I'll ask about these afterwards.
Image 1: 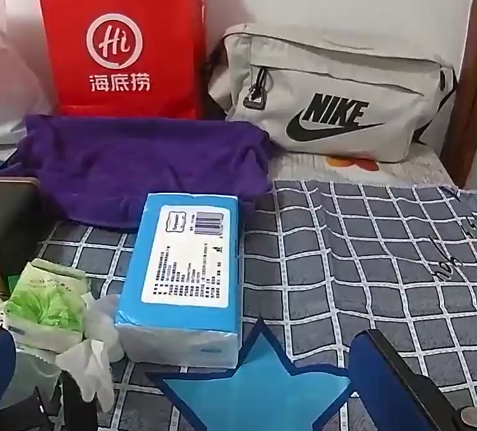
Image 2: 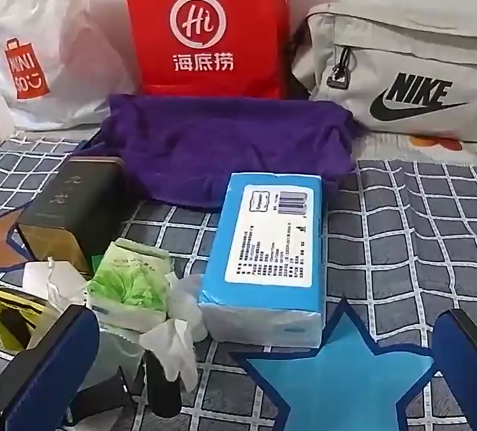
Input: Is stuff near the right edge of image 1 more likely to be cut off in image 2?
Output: yes
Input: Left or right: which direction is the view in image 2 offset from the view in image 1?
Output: left
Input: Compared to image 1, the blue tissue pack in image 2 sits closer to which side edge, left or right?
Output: right
